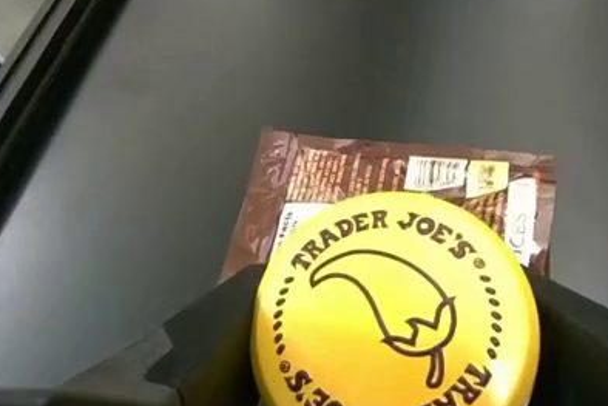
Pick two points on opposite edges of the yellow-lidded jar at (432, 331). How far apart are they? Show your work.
Actual span ≈ 4.6 cm
Edge pixels: (253, 331), (537, 331)
Apparent span = 537 − 253 = 284 px
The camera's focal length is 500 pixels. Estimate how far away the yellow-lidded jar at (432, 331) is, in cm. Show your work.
Depth = focal length × actual span / apparent span = 500 × 4.6 / 284 = 8.1 cm
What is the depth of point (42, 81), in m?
0.26
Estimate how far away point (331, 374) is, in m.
0.08
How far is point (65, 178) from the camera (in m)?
0.24
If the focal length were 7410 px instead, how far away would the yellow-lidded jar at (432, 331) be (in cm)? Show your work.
Depth = focal length × actual span / apparent span = 7410 × 4.6 / 284 = 120.0 cm
